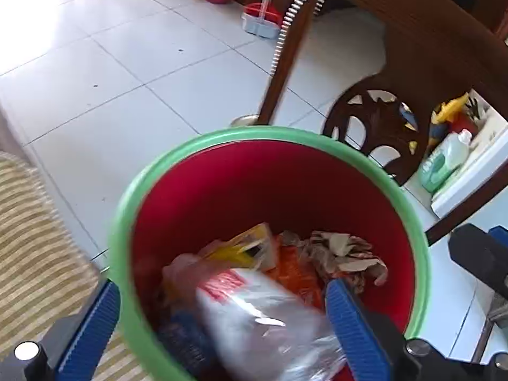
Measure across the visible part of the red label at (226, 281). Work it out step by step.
Physical size ≈ 2.4 cm
Edge pixels: (210, 295), (237, 273)
Apparent size = √((237 − 210)² + (295 − 273)²) = 35 px
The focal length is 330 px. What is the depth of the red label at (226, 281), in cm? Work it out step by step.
Depth = focal length × physical size ÷ apparent size = 330 × 2.4 ÷ 35 = 22.6 cm
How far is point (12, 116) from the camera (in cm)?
122.4
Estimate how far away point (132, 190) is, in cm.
22.3
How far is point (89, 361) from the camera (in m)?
0.081
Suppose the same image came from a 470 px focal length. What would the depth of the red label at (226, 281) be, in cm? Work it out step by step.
Depth = focal length × physical size ÷ apparent size = 470 × 2.4 ÷ 35 = 32.2 cm
